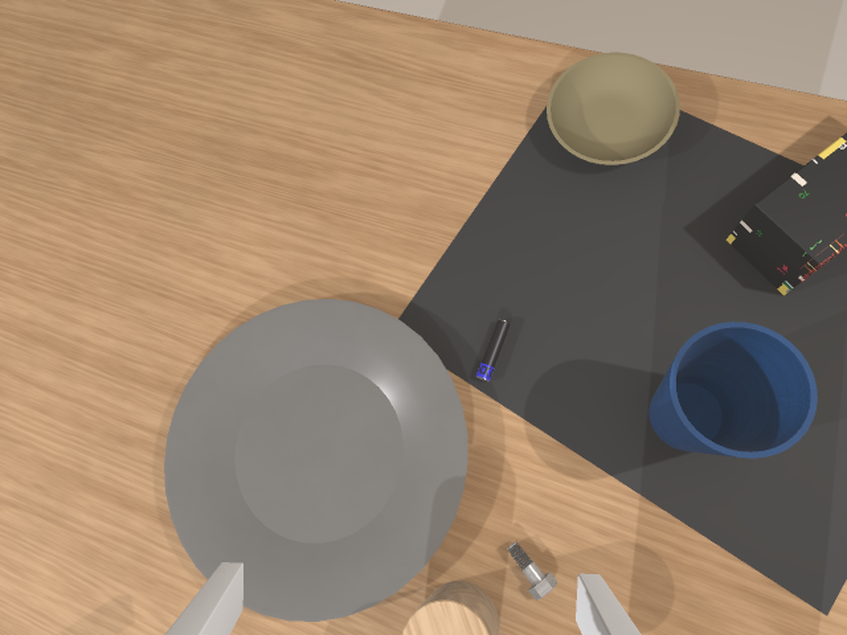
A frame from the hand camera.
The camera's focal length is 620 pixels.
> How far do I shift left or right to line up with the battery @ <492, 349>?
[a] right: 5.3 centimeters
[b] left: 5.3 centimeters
[a]
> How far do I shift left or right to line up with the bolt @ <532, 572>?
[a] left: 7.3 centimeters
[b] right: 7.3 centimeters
[b]
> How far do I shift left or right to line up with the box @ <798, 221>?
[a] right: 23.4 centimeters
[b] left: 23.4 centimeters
[a]
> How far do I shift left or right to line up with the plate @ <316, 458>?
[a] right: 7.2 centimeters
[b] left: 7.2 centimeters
[b]
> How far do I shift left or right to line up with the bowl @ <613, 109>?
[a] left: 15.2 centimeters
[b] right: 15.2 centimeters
[b]
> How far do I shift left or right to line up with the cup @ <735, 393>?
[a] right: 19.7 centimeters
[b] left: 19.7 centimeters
[a]
